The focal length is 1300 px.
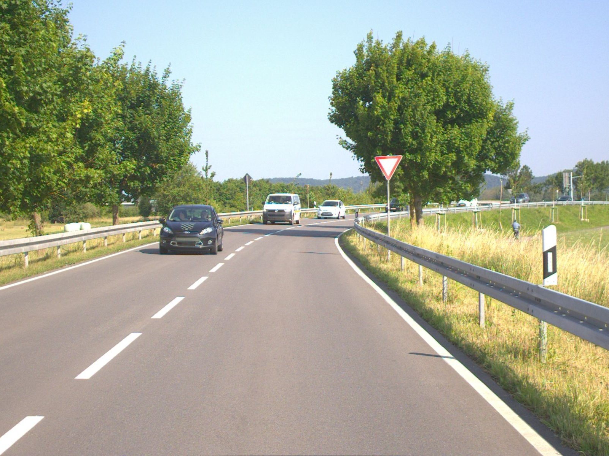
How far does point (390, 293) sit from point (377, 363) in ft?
31.8

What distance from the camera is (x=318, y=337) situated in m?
14.7

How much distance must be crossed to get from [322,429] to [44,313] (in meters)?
9.32

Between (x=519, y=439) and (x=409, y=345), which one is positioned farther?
(x=409, y=345)

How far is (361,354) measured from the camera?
13.1 metres

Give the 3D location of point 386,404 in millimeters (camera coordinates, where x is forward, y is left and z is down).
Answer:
(9890, -618, 1328)

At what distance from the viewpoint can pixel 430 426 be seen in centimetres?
896

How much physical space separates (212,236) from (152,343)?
24.7 meters

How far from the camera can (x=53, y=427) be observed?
28.7 feet

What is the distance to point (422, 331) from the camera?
15.6 metres

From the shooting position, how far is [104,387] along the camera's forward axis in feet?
35.3

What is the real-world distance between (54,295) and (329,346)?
8.06 metres

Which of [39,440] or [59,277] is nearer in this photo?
[39,440]

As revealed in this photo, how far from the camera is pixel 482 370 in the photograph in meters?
12.1

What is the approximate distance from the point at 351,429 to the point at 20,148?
78.9ft

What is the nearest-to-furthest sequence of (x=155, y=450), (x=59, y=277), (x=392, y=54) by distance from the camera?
(x=155, y=450) < (x=59, y=277) < (x=392, y=54)

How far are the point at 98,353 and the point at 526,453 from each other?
5.94 m

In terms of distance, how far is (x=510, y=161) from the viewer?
191 ft

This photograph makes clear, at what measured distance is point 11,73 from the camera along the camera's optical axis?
29.2 metres

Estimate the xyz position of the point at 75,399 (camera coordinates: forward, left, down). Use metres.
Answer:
(9.98, 1.75, 1.31)

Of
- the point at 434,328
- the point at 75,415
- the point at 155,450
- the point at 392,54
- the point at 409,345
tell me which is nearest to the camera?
the point at 155,450

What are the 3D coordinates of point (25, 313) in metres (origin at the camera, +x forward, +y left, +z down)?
(17.35, 3.71, 1.14)
